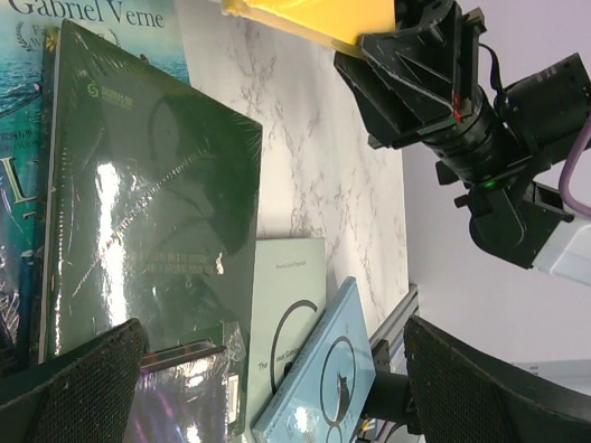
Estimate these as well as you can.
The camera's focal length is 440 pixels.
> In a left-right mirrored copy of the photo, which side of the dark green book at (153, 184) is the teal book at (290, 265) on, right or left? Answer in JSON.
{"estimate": "left"}
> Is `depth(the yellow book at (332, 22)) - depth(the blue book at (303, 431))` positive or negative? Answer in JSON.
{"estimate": "negative"}
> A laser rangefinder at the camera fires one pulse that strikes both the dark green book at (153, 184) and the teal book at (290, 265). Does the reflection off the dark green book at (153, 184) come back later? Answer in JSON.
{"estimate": "no"}
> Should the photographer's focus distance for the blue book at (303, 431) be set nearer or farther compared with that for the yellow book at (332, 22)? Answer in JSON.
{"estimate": "farther"}
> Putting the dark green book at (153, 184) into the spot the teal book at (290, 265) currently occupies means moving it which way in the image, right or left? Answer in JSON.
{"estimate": "right"}
